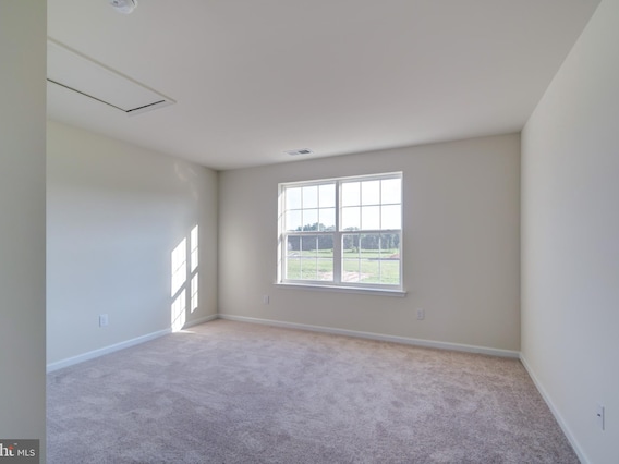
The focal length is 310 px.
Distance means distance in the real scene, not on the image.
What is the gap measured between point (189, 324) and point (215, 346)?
1106 mm

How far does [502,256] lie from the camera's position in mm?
3426

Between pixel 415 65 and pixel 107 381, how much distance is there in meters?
3.62

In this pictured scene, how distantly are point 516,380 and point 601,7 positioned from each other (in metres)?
2.81

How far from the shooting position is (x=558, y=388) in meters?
2.16

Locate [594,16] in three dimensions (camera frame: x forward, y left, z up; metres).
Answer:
(1.61, -1.50, 1.13)

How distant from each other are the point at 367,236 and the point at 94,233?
3280 mm

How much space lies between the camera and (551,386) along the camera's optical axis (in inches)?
90.4

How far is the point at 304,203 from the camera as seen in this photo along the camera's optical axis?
475cm

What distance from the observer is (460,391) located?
2610 mm

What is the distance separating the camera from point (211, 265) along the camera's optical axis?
5099 mm

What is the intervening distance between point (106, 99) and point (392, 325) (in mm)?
3831

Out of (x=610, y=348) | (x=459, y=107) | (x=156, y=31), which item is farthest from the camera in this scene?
(x=459, y=107)

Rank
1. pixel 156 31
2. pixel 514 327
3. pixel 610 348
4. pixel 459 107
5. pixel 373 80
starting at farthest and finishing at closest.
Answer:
pixel 514 327 > pixel 459 107 > pixel 373 80 > pixel 156 31 > pixel 610 348

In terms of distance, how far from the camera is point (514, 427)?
6.89 ft

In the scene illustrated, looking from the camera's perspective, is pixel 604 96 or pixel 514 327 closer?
pixel 604 96

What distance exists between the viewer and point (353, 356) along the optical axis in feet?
11.2

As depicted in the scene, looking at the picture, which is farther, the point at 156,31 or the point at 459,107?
the point at 459,107

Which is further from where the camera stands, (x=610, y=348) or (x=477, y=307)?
(x=477, y=307)

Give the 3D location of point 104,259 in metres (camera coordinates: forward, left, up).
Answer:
(3.54, 2.33, -0.31)

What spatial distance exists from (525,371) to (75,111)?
193 inches

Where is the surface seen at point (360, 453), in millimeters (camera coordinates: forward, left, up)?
(1856, -304, -1330)

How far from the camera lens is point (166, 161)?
431cm
